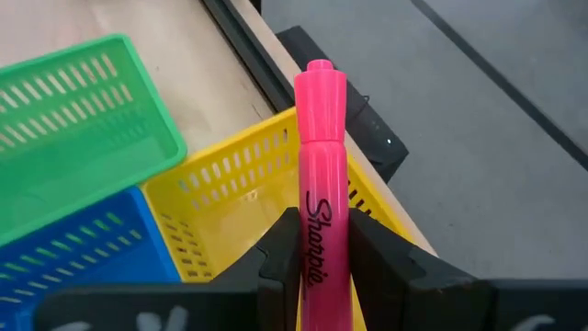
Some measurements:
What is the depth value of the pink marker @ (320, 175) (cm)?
I'd estimate 9.4 cm.
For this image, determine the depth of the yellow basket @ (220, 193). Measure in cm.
That's 20.0 cm.
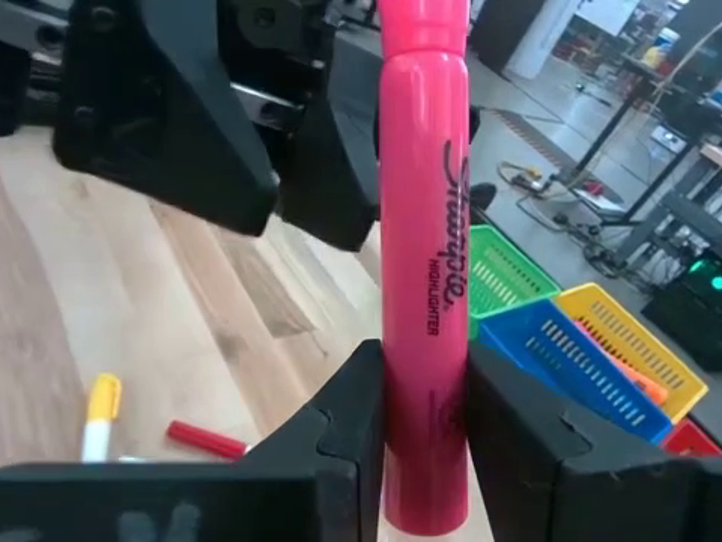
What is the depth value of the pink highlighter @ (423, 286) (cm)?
I'd estimate 8.9 cm.
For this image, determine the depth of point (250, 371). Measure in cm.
That's 34.8 cm.
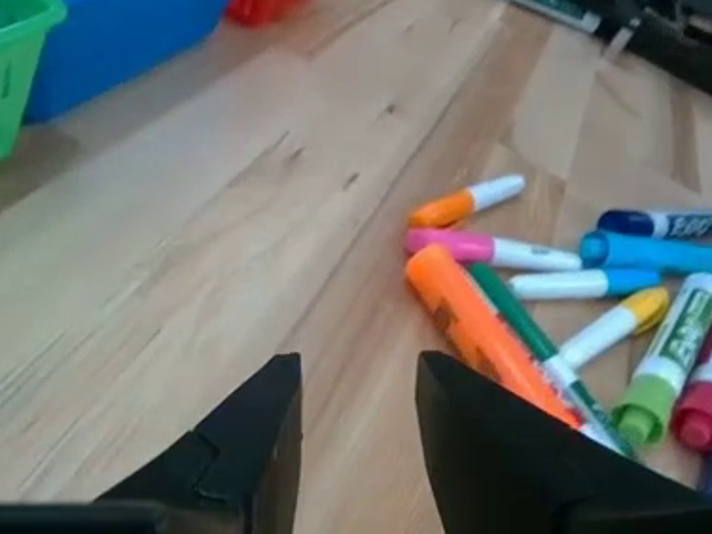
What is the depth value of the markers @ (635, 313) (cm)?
I'd estimate 26.7 cm.
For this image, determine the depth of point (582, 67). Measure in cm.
That's 49.0 cm.
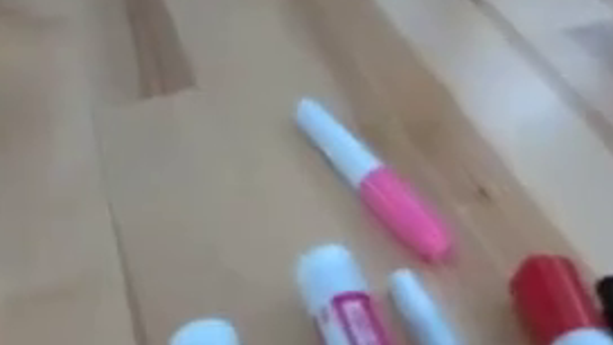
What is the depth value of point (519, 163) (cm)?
I'd estimate 26.1 cm.
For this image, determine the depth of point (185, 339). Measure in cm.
That's 18.3 cm.
